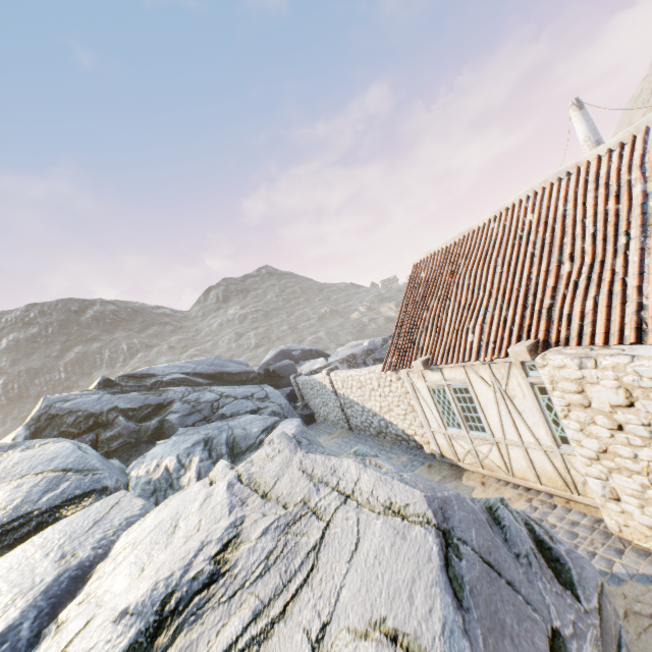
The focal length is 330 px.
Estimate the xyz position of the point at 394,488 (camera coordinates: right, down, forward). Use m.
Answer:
(0.67, 1.59, 3.19)

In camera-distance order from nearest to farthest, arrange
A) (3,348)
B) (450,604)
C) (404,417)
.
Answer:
(450,604) → (404,417) → (3,348)

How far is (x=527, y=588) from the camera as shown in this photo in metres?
2.39

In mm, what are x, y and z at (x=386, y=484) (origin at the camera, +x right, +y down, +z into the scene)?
(612, 1598, 3289)

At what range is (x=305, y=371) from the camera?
26.8 meters

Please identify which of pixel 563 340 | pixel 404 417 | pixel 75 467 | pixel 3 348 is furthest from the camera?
pixel 3 348

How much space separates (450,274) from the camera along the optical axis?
30.8 ft

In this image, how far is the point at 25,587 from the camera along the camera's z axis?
4344 mm

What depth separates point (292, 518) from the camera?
342cm

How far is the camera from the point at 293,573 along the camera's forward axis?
2.90m

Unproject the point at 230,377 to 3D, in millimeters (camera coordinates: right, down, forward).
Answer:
(-6241, 3371, 21359)

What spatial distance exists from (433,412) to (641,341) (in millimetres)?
5339

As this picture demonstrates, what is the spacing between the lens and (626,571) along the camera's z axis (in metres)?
4.58

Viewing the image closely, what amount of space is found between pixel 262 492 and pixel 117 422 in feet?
46.5

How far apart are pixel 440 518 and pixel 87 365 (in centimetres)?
8988

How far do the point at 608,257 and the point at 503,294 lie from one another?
6.58 ft

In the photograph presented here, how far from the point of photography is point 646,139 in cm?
559

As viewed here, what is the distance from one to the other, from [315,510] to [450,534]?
1.40m

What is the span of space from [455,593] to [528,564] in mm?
874

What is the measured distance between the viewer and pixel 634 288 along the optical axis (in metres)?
4.69

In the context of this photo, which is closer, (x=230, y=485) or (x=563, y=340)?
(x=230, y=485)

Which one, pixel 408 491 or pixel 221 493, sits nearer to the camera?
pixel 408 491

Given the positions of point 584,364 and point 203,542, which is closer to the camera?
point 203,542
